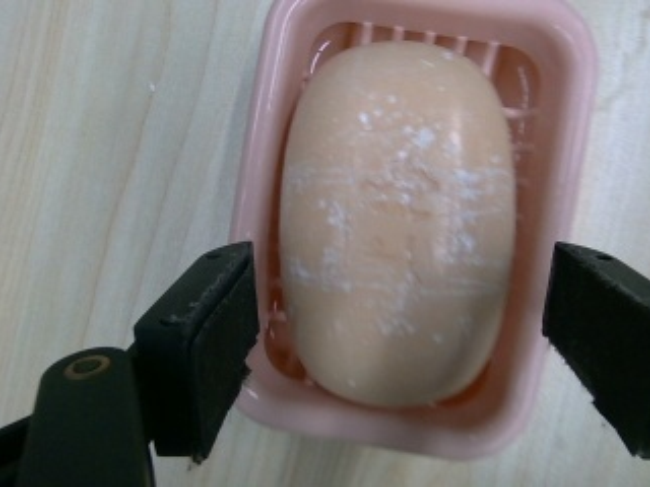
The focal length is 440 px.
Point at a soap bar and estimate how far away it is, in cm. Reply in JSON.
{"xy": [397, 205], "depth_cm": 9.8}
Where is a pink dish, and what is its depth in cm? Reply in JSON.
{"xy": [523, 37], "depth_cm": 12.2}
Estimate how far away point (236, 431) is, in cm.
15.0
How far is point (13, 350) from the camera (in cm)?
15.1
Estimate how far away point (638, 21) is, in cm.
13.7
